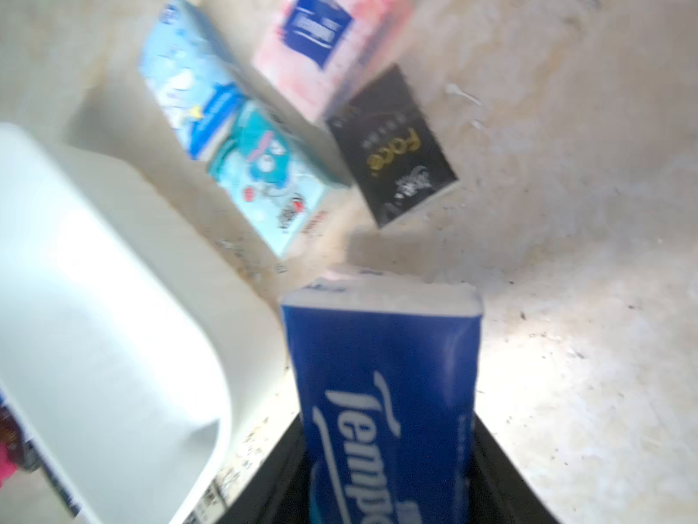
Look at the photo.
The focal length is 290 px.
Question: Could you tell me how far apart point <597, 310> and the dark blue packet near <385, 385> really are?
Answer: Around 131mm.

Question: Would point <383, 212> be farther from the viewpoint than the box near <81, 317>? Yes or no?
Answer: No.

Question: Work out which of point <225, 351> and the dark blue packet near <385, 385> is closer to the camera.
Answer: The dark blue packet near <385, 385>.

